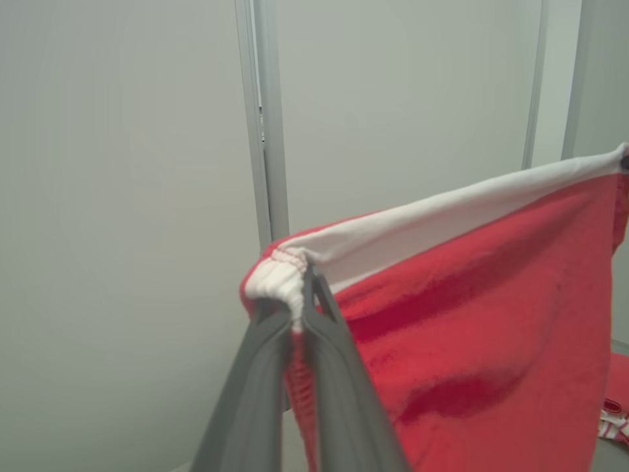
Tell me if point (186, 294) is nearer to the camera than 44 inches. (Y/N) Y
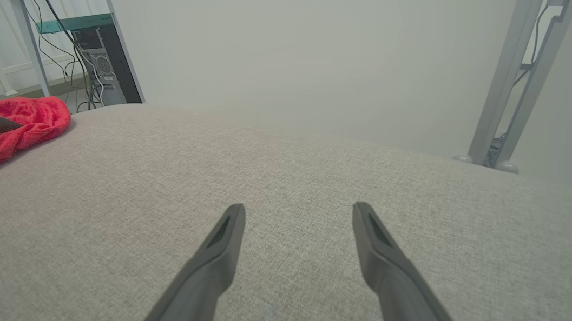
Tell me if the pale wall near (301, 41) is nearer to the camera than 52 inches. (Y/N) Y
